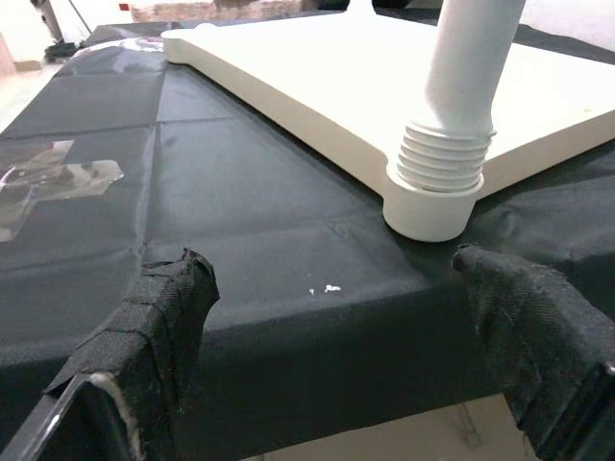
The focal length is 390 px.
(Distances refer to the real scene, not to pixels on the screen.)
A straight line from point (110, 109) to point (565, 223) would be 17 inches long.
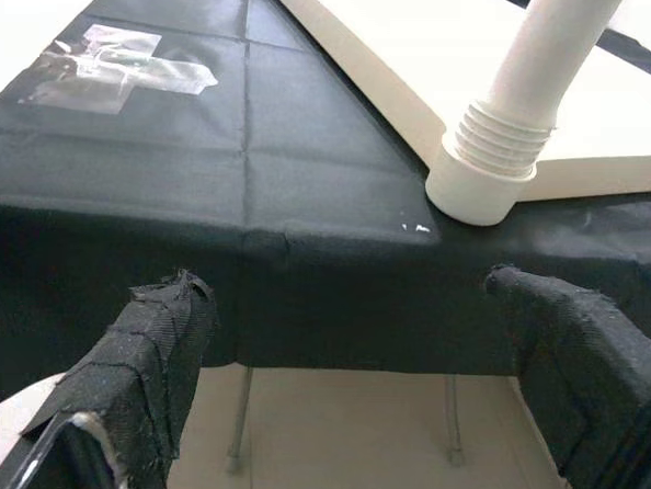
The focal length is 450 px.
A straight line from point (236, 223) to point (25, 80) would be 7 inches long.
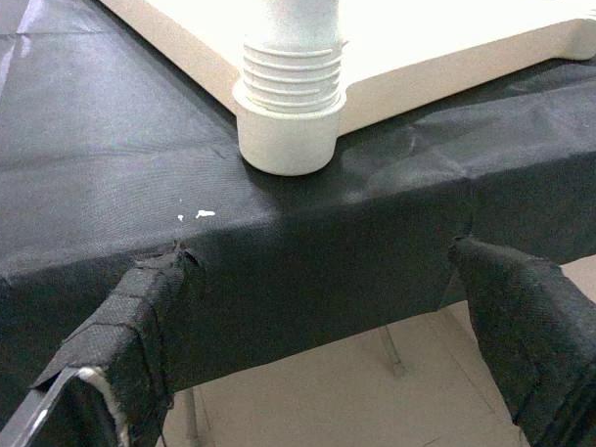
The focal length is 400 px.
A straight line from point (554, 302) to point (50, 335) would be 7 inches long.
